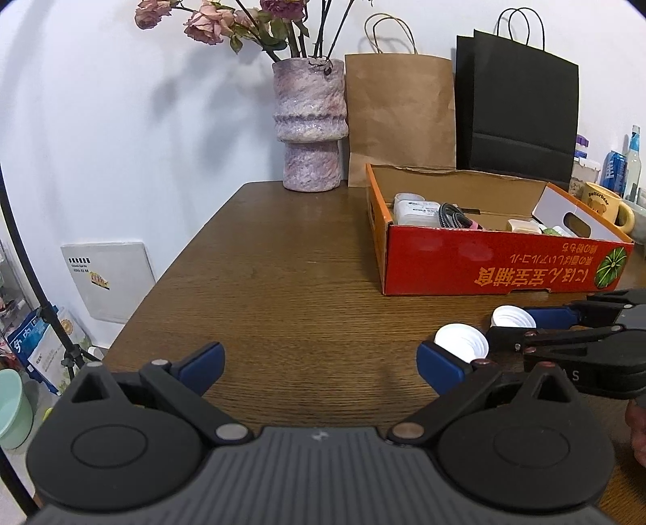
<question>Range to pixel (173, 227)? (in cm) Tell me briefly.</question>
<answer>The camera is separated from pixel (173, 227) by 72.2 centimetres.</answer>
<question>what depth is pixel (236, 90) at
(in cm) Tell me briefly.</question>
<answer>The estimated depth of pixel (236, 90) from the camera is 53.7 centimetres.</answer>
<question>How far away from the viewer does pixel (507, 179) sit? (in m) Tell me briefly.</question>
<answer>From the viewpoint of this photo, pixel (507, 179) is 0.409 metres away.</answer>
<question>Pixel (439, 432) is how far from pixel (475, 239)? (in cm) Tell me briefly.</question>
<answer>The Euclidean distance from pixel (475, 239) to pixel (439, 432) measures 20.8 centimetres.</answer>
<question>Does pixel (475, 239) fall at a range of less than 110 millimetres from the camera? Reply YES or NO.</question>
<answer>NO</answer>
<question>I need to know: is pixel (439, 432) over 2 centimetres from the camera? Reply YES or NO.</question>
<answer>YES</answer>
